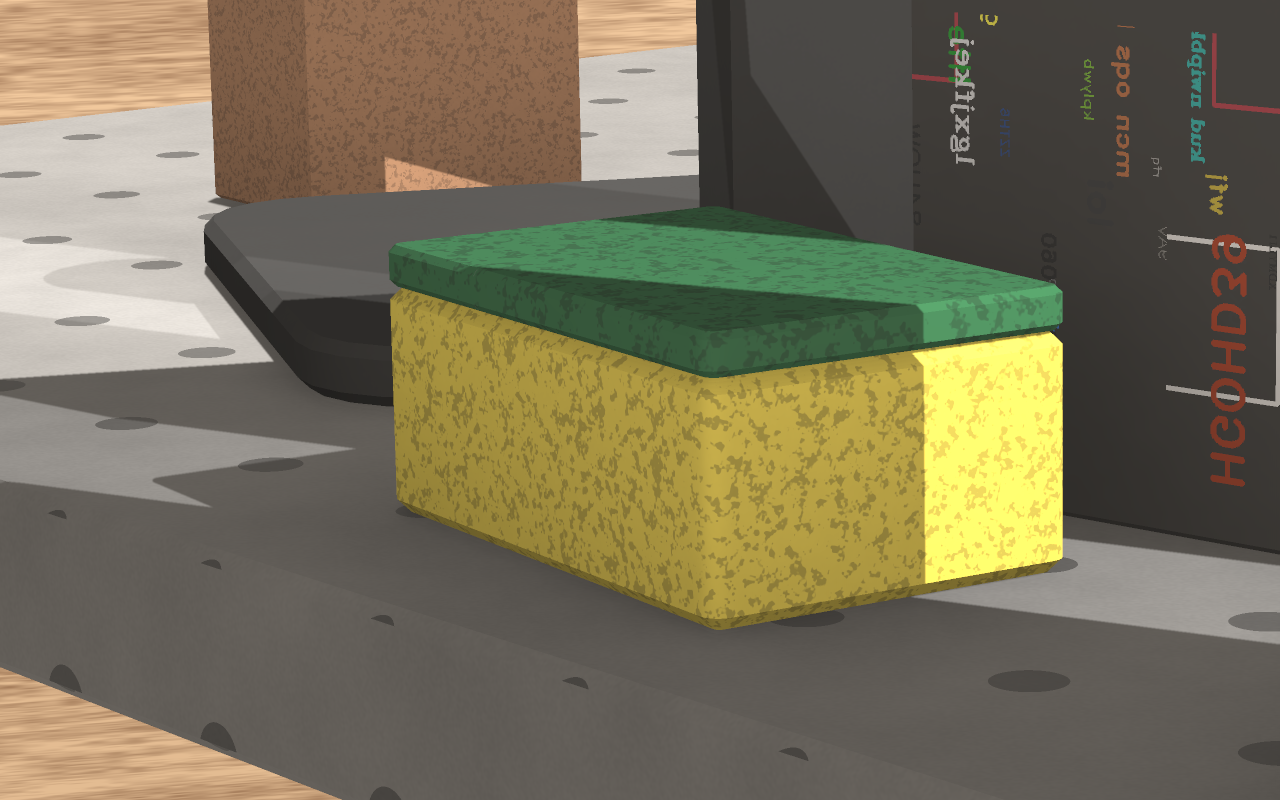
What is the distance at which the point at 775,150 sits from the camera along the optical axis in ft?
2.429

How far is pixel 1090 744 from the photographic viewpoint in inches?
19.13

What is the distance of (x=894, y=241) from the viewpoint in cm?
74.9

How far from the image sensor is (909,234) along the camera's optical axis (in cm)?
74.9

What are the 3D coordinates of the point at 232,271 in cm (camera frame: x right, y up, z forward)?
(-7.5, 2.4, 77.3)

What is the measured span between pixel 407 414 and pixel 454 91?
0.291 meters

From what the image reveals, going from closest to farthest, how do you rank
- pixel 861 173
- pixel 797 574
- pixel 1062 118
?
pixel 797 574 → pixel 1062 118 → pixel 861 173

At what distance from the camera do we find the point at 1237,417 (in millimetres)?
573

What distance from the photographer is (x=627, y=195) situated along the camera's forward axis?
0.831 meters

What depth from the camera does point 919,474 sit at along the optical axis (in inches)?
21.64

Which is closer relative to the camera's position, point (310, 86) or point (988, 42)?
point (988, 42)

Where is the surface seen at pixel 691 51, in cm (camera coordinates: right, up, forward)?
(1.4, 9.5, 114.2)

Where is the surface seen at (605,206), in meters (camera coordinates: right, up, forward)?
(-0.007, 0.038, 0.818)

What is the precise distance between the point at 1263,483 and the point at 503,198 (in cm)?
28.6

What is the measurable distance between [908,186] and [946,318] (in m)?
0.201

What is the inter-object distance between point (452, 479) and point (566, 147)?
318 millimetres

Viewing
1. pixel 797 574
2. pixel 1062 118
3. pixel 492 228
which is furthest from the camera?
pixel 492 228

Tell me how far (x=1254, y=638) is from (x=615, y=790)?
8.3 cm

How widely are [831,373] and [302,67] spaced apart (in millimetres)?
345

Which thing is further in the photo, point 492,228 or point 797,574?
point 492,228

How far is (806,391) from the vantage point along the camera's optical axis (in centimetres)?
53.8

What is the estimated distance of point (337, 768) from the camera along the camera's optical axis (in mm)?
569
